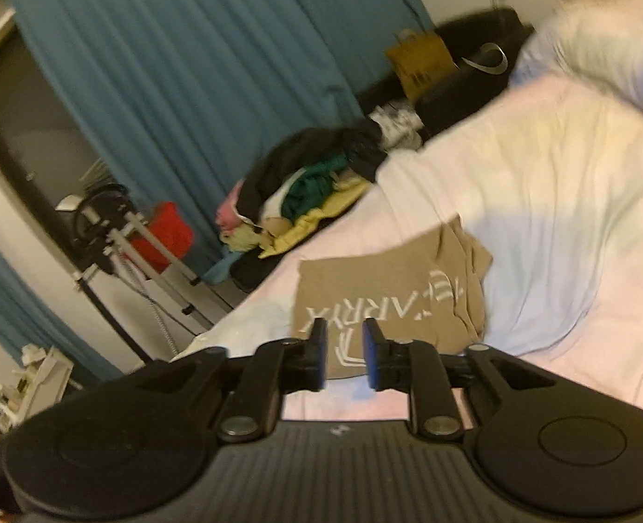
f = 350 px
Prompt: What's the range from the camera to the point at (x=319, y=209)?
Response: 1.21 m

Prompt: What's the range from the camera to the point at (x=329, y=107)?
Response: 1.50 m

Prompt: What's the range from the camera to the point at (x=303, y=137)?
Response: 1.21 m

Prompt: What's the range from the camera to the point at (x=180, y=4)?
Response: 1.16 m

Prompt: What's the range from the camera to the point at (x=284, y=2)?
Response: 1.25 m

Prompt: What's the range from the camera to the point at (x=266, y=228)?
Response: 1.25 m

